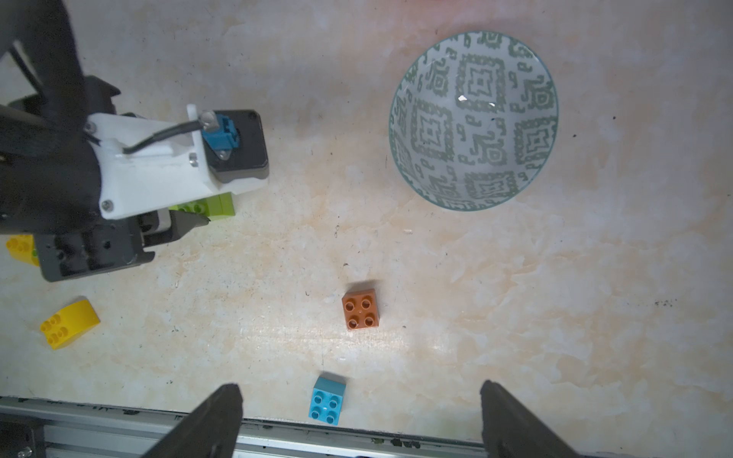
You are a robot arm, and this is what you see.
I need to move sideways to line up with the blue brick, and the move is 3.6 centimetres to the left.
The left/right gap between the gripper fingers and the patterned bowl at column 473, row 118 measures 9.2 centimetres to the right.
Laterally, the metal rail lies away from the gripper tips by 30.7 centimetres to the left.
The gripper's remaining advance to be level with the blue brick is 10.4 centimetres.
